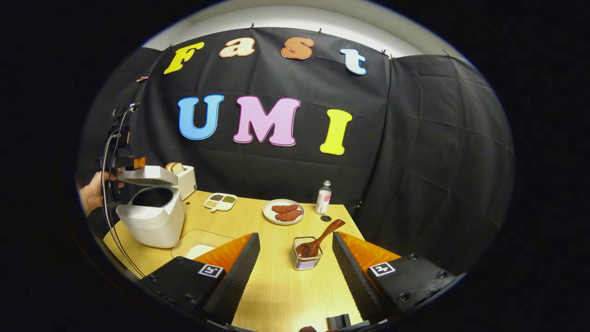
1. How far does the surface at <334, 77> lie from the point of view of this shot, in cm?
Approx. 71.3cm
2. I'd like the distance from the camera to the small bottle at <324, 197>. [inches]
Approx. 25.2in
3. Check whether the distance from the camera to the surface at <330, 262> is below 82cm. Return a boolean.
True
